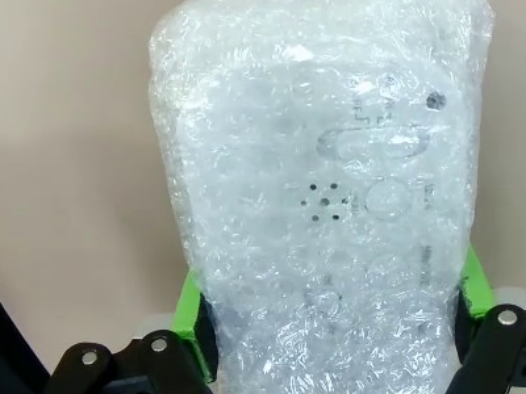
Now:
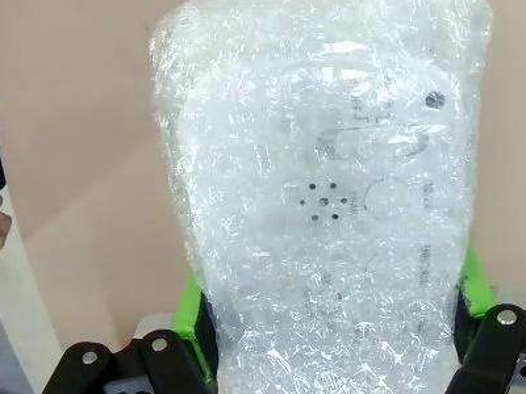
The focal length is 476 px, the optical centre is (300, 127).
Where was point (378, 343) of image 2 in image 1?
moved
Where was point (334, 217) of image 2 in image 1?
moved
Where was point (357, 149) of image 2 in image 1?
moved
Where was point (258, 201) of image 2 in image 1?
moved
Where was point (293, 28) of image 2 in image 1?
moved
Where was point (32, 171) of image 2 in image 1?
out of view
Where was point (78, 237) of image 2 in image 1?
out of view
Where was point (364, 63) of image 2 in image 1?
moved
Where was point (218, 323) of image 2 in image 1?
moved
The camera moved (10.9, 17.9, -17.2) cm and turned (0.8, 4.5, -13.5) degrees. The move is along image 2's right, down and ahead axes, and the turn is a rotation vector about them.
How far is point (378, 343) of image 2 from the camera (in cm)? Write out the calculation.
Same point in image 1: it moved, so can't triangulate
Depth: about 12.0 cm
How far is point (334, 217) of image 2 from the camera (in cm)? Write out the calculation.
Same point in image 1: it moved, so can't triangulate
Depth: about 11.0 cm
